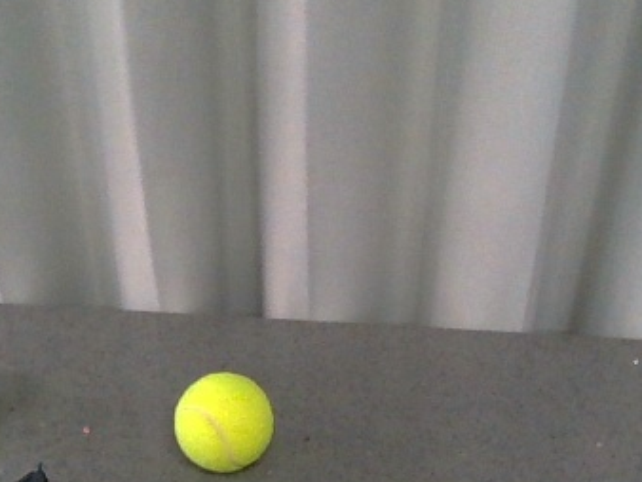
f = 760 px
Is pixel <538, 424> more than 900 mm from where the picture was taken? nope
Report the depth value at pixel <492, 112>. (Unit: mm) 636 mm
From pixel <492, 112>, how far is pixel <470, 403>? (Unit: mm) 237 mm
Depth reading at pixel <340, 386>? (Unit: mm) 620 mm
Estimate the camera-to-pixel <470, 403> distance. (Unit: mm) 602 mm
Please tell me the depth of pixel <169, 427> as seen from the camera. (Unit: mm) 559 mm
